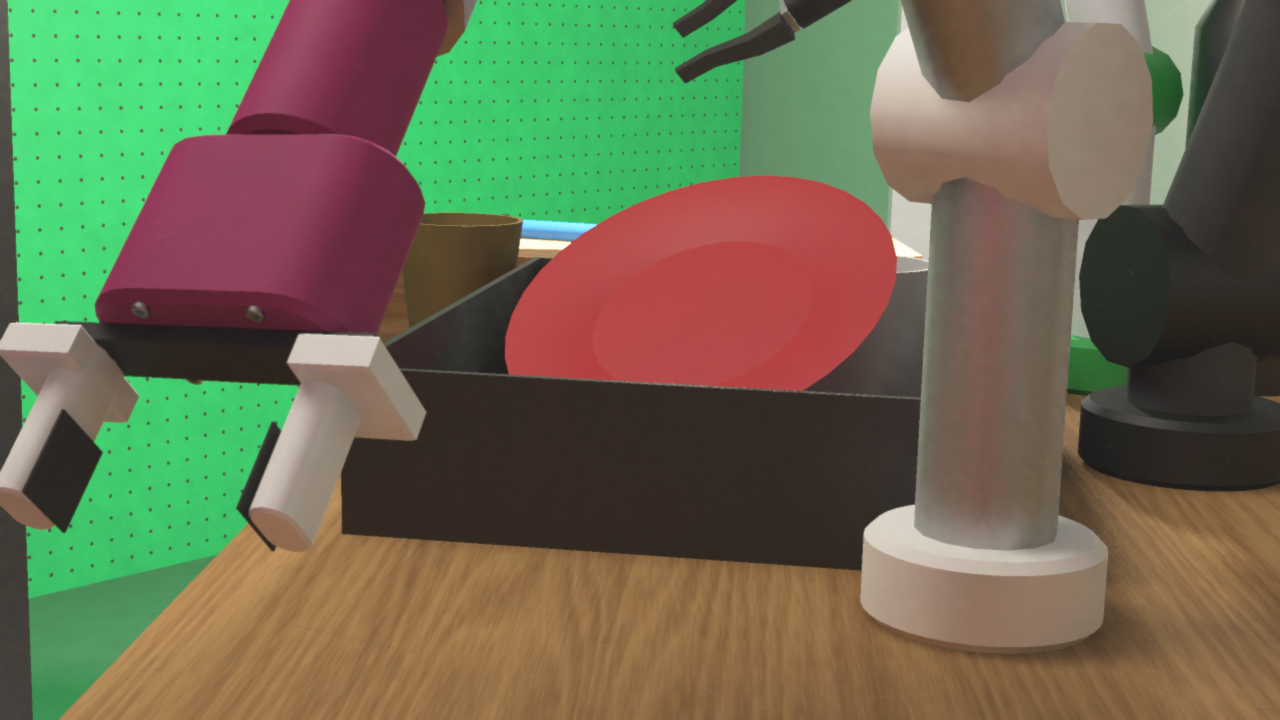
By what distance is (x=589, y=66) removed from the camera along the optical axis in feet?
15.105

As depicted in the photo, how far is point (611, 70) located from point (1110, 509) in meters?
3.880

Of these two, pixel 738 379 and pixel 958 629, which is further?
pixel 738 379

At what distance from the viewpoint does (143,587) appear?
12.201ft

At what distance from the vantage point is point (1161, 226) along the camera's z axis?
0.914m

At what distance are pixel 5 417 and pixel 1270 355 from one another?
2.942ft

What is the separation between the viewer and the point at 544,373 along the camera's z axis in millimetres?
945

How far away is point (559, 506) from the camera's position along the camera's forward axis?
0.788 meters

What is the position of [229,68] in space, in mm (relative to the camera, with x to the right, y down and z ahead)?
(-855, -607, 3807)

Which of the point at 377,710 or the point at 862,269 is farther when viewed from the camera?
the point at 862,269

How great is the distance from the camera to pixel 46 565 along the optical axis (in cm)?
365.0

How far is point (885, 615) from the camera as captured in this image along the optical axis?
0.691 metres

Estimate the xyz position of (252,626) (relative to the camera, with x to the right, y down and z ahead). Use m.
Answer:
(-0.144, 0.099, 0.681)

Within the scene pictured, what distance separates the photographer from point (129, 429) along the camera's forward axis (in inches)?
147.61

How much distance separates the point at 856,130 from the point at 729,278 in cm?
392.9

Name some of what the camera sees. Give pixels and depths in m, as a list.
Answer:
- plate [711, 289]: 0.972 m

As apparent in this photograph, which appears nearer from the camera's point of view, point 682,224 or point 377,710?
point 377,710

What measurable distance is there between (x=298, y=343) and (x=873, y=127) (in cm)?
30.4
